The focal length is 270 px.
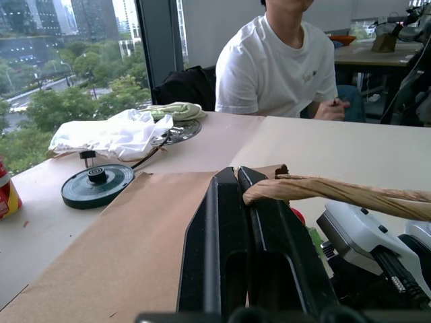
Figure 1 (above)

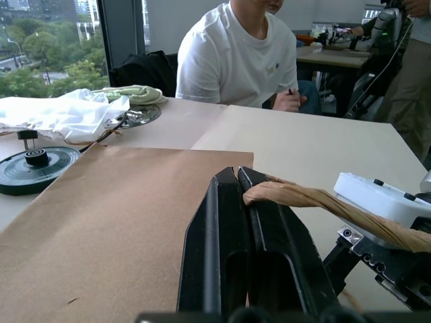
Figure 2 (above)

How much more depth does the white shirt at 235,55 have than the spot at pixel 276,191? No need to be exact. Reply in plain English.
The extra depth of the white shirt at 235,55 over the spot at pixel 276,191 is 737 mm.
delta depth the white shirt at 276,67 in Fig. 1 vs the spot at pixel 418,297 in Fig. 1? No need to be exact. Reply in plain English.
The white shirt at 276,67 in Fig. 1 is farther from the camera than the spot at pixel 418,297 in Fig. 1 by 689 mm.
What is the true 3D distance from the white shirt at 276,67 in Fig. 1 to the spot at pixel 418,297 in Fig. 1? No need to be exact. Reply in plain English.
The Euclidean distance from the white shirt at 276,67 in Fig. 1 to the spot at pixel 418,297 in Fig. 1 measures 787 mm.
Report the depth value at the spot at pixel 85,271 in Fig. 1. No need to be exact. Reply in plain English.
Looking through the camera, the spot at pixel 85,271 in Fig. 1 is about 240 mm away.
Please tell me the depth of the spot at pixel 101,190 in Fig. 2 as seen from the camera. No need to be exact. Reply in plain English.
The estimated depth of the spot at pixel 101,190 in Fig. 2 from the camera is 181 mm.
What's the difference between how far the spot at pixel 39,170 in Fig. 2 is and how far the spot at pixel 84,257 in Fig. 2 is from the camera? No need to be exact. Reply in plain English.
Compared with the spot at pixel 84,257 in Fig. 2, the spot at pixel 39,170 in Fig. 2 is farther from the lens by 212 mm.
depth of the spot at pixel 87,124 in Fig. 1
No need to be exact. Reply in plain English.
The depth of the spot at pixel 87,124 in Fig. 1 is 566 mm.
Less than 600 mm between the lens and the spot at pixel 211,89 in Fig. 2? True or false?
False
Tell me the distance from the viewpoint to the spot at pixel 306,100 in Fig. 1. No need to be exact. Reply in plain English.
The depth of the spot at pixel 306,100 in Fig. 1 is 893 mm.
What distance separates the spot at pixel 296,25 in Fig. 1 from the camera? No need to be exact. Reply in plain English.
The z-distance from the camera to the spot at pixel 296,25 in Fig. 1 is 796 mm.
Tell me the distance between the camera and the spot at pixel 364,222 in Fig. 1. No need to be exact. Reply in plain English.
Judging by eye, the spot at pixel 364,222 in Fig. 1 is 160 mm from the camera.
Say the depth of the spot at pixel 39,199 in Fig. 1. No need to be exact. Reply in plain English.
Measured from the camera, the spot at pixel 39,199 in Fig. 1 is 413 mm away.
